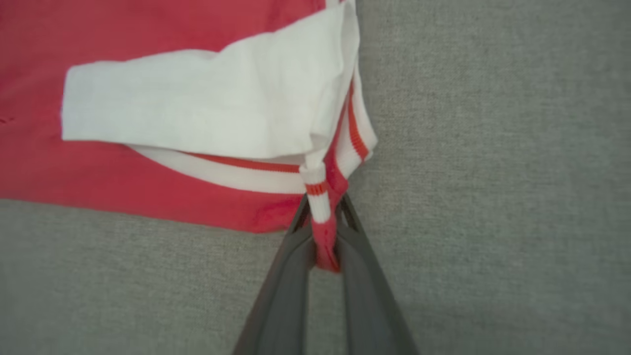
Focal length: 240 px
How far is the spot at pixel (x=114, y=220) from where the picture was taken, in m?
0.118 m

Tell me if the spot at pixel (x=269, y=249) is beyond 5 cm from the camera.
yes

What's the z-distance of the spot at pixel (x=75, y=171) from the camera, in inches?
4.7 in

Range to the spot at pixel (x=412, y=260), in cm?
9.4 cm

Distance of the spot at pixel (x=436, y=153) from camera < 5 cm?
no

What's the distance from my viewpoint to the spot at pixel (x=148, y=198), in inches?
4.5 in

